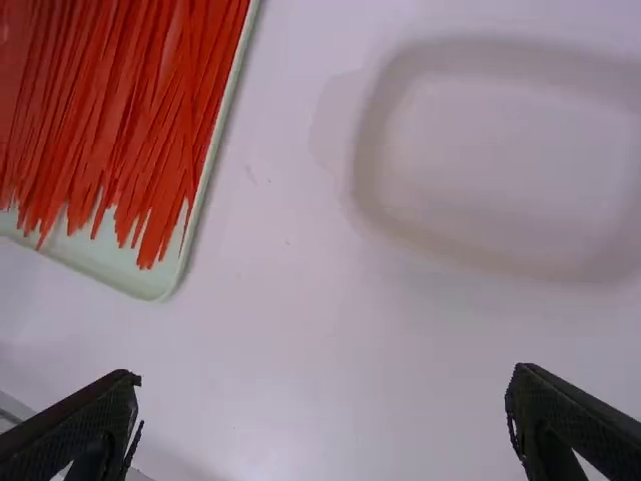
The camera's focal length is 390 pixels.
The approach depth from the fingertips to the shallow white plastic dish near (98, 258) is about 238 mm.
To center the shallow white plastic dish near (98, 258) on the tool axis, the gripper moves 201 mm left and 90 mm down.
